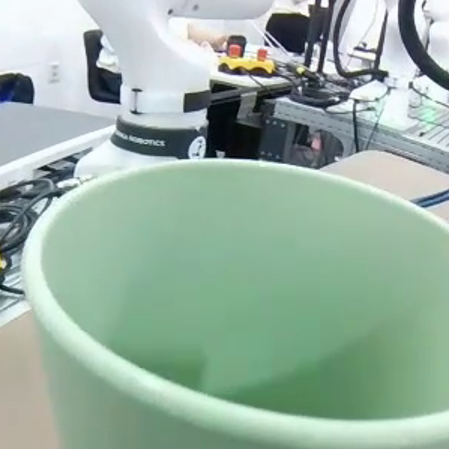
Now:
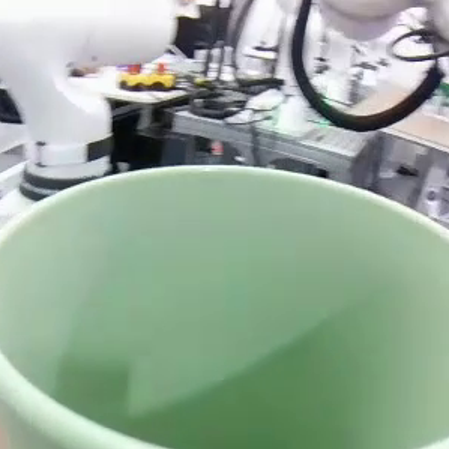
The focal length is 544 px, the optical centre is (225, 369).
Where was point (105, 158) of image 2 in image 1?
[204, 115]
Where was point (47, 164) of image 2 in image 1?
[142, 111]
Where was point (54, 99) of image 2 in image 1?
[152, 44]
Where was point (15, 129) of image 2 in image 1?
[111, 107]
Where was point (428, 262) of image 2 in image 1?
moved
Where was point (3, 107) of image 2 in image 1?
[100, 85]
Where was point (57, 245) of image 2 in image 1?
moved
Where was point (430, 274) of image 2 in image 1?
moved
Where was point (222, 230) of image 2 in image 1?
moved
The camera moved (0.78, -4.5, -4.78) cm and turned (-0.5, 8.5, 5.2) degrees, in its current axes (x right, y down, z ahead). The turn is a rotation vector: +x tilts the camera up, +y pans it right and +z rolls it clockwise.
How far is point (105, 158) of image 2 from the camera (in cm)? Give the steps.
In image 1: (204, 115)
Lens distortion: too large to triangulate
Depth ≈ 66.8 cm
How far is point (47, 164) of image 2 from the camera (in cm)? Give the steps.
In image 1: (142, 111)
Lens distortion: too large to triangulate
Depth ≈ 62.5 cm
